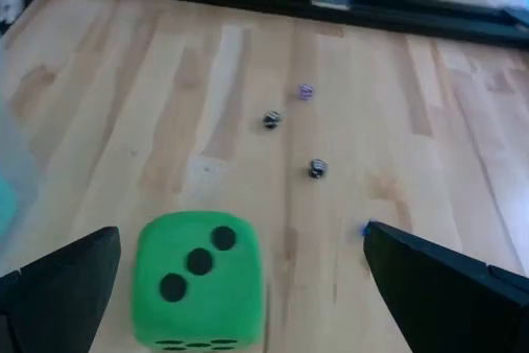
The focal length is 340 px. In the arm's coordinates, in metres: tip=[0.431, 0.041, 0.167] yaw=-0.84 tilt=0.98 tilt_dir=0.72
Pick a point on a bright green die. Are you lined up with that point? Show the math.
Bright green die: pixel (197, 292)
Going straight down, the gripper lands at: (233, 321)
Gap right in the picture ≈ -0.021 m
Gap up in the picture ≈ 0.014 m
Picture right, in the arm's axes = (cos(yaw), sin(yaw)) = (cos(-0.84), sin(-0.84)) = (0.667, -0.745)
Picture up, in the arm's axes = (-sin(yaw), cos(yaw)) = (0.745, 0.667)
Move = gap right × picture right + gap up × picture up = -0.021 × (0.667, -0.745) + 0.014 × (0.745, 0.667) = (-0.004, 0.025) m
New position = tip + move = (0.431, 0.041) + (-0.004, 0.025) = (0.427, 0.066) m
Length of the move = √((-0.004)² + 0.025²) = 0.025 m
Lined up (within 0.02 m)? 0.025 ≥ 0.02, so no
